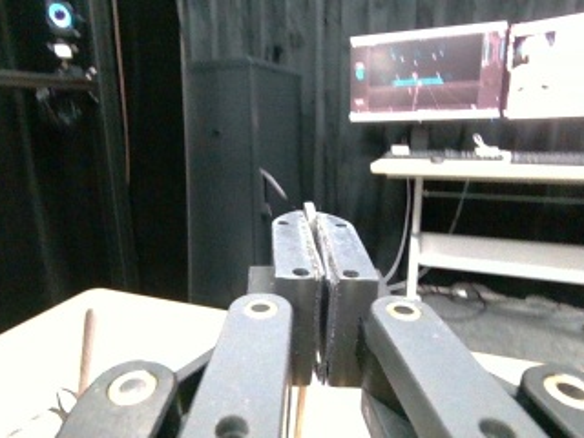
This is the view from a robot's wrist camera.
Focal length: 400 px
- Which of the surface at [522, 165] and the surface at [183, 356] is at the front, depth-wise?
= surface at [183, 356]
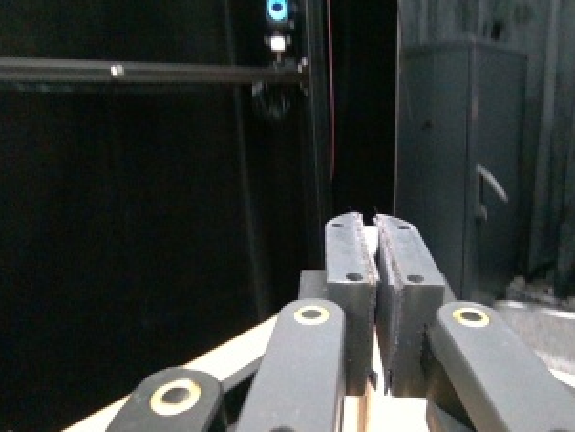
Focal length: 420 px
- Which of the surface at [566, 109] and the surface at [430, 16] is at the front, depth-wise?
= surface at [566, 109]
